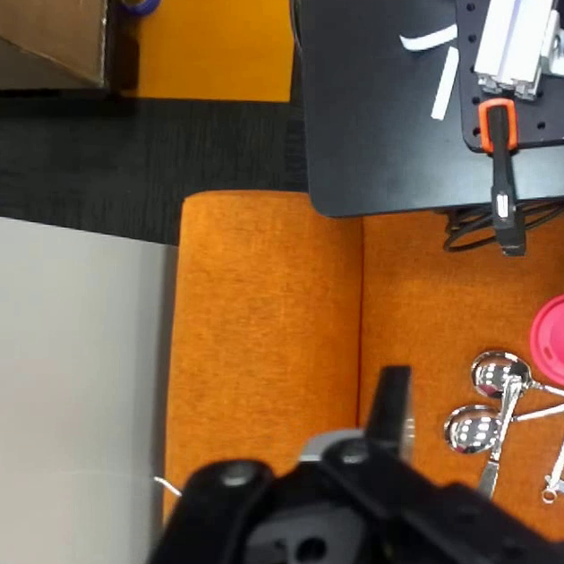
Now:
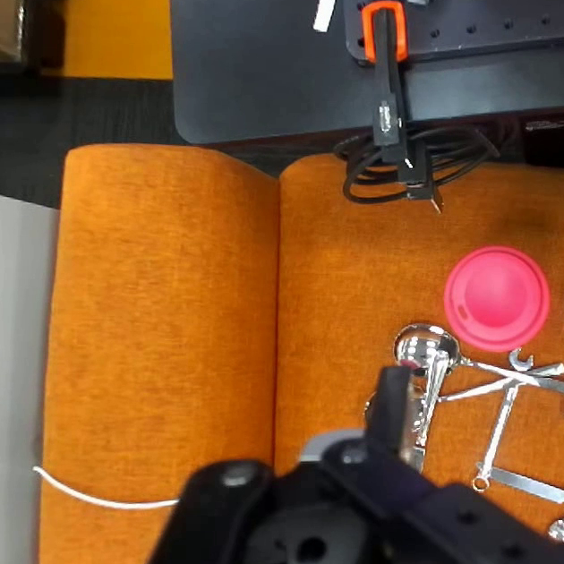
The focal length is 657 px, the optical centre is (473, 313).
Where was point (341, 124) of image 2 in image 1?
[456, 201]
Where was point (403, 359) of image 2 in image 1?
[481, 383]
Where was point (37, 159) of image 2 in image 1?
[114, 175]
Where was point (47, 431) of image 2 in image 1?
[170, 447]
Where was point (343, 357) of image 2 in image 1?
[424, 379]
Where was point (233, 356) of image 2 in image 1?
[328, 380]
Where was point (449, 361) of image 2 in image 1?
[522, 384]
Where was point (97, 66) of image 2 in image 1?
[170, 87]
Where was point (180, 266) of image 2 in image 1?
[286, 302]
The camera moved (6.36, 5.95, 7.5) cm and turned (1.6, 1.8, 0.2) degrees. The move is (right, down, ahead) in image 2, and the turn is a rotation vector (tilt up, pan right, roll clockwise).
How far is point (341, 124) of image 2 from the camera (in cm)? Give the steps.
Match in image 1: (456, 201)
Lens distortion: small
Corrected for the turn = (456, 201) rotated by (-1.6, -1.8, -0.2) degrees = (435, 220)
Disparity in y = 220 - 124 = 96 px
Pixels from centre = 220 - 313 = -93 px
Depth = (focal length * move down - pixels from centre * move ahead) / disparity = (657 * 5.95 - (-93) * 7.5) / 96 = (3909.15 - (-697.5)) / 96 = 4606.65 / 96 = 48.0 cm
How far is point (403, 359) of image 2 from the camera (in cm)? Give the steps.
Match in image 1: (481, 383)
Lens distortion: small
Corrected for the turn = (481, 383) rotated by (-1.6, -1.8, -0.2) degrees = (461, 402)
Disparity in x = 461 - 403 = 58 px
Pixels from centre = 461 - 473 = -12 px
Depth = (focal length * move right - pixels from centre * move ahead) / disparity = (657 * 6.36 - (-12) * 7.5) / 58 = (4178.52 - (-90)) / 58 = 4268.52 / 58 = 73.6 cm
